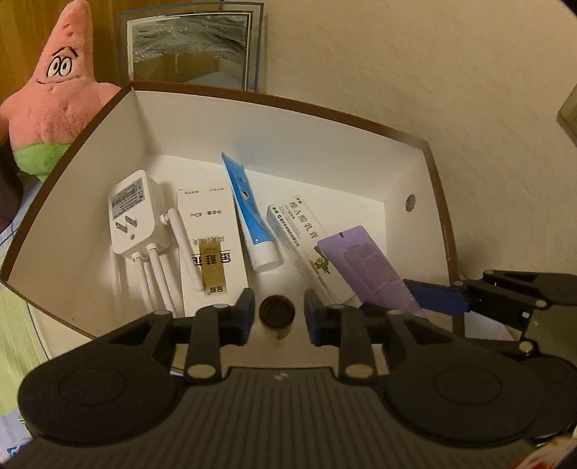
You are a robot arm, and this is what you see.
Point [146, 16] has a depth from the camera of 25.6 cm.
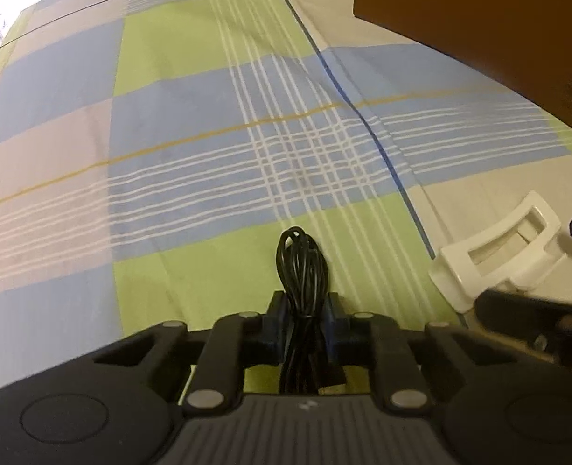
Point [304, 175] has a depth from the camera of 20.7 cm.
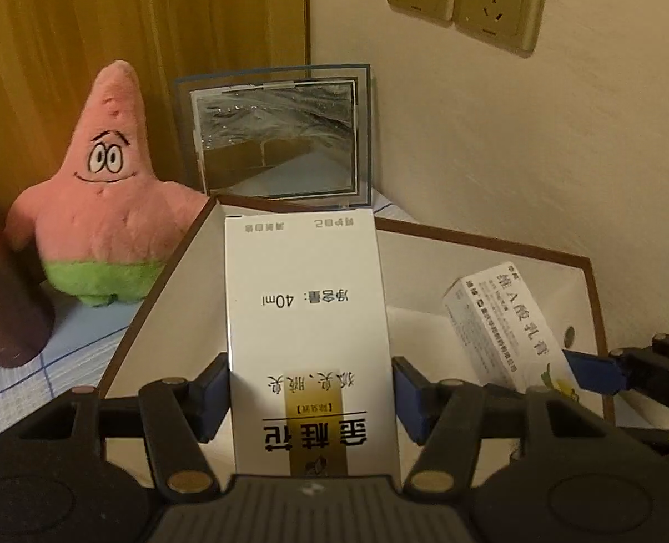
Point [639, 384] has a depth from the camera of 14.8 cm.
